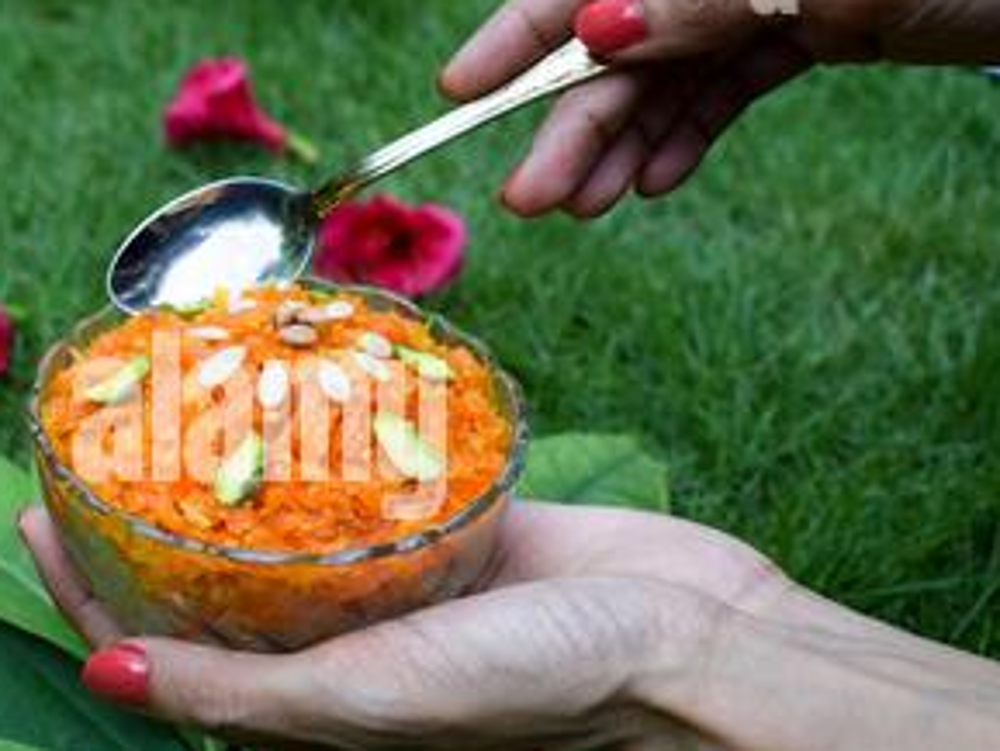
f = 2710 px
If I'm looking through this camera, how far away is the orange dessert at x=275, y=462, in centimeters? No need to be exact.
56
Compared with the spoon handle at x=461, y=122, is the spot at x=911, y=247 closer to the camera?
No.
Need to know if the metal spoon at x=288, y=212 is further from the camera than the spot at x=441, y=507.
Yes.
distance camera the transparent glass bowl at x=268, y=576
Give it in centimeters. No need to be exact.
55
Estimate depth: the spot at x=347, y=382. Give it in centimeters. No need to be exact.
57
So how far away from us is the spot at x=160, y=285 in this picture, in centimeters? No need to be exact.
67
